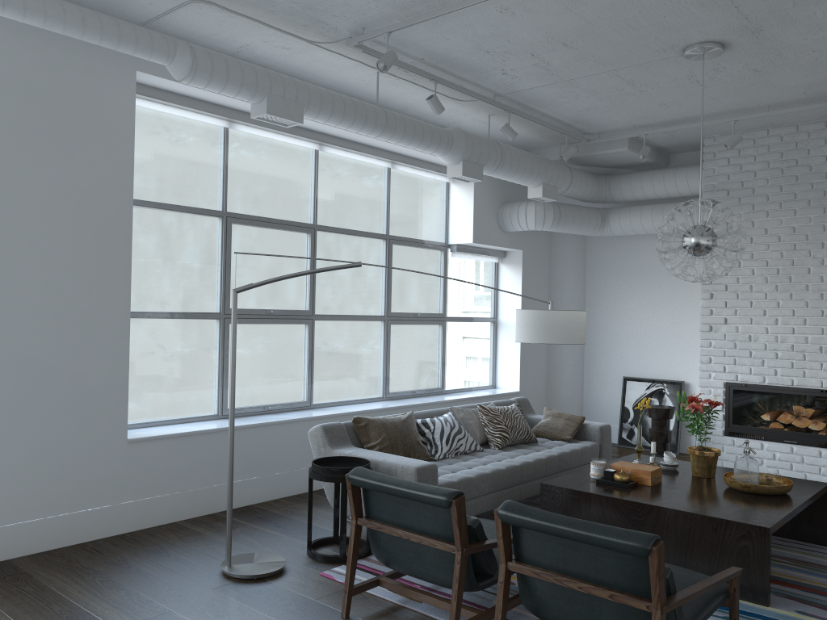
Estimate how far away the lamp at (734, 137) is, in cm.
615.3
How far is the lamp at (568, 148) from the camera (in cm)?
673.9
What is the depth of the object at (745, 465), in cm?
442.2
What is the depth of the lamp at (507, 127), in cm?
600.1
